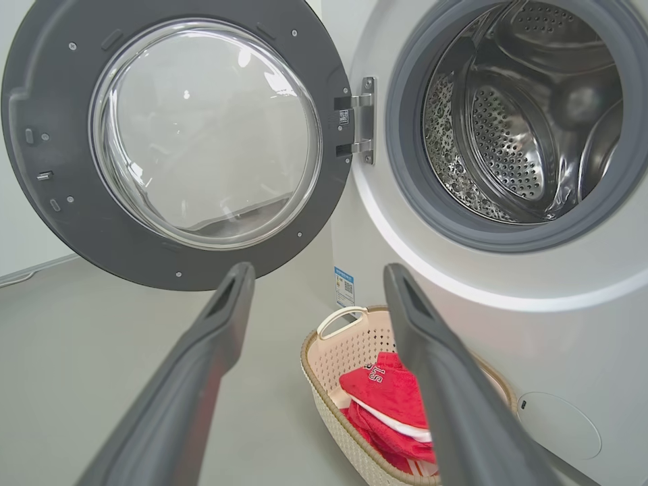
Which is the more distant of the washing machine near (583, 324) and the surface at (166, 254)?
The surface at (166, 254)
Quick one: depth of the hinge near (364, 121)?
Approximately 58.0 cm
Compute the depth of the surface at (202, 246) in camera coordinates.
Approximately 44.2 cm
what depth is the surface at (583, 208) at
Approximately 37.9 cm
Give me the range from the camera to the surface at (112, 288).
Approximately 99.3 cm
